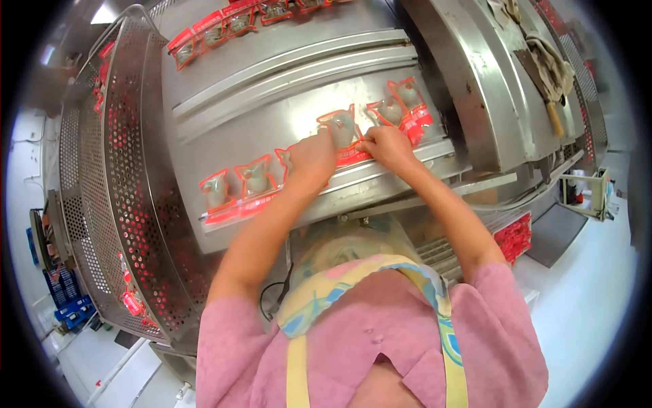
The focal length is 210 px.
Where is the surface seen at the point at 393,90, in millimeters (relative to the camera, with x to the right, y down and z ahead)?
(141, -231, 391)

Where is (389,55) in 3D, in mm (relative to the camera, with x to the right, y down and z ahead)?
(134, -311, 363)

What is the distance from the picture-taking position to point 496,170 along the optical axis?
298 millimetres

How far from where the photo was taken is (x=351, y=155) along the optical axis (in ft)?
1.363

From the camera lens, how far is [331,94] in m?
0.414

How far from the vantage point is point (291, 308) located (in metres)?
0.251

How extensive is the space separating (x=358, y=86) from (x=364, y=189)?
230mm

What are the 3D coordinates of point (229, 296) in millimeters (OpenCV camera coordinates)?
(-121, 121, 218)

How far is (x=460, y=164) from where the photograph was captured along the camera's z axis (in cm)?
42.7

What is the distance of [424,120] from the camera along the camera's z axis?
1.198 ft

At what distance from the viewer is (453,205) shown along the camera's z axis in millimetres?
292

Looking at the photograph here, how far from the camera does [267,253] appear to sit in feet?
0.897

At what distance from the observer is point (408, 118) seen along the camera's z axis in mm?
351

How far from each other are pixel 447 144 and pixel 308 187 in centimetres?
32.4
